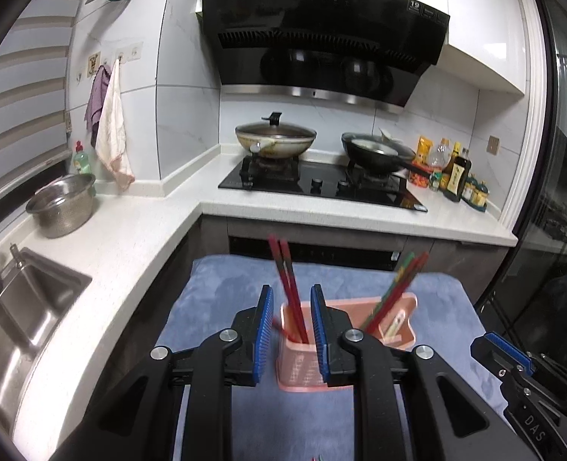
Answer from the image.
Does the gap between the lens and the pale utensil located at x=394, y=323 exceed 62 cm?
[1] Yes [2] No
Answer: [2]
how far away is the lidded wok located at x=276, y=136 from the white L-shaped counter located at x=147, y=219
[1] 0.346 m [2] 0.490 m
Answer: [2]
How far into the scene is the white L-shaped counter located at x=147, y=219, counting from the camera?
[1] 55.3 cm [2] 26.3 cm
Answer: [1]
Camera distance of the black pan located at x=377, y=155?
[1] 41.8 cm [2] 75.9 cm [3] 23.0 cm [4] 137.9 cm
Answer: [2]
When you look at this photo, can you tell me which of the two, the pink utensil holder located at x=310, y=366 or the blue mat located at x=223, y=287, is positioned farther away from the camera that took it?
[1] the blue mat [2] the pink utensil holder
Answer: [1]
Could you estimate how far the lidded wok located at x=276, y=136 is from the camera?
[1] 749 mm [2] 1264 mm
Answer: [1]
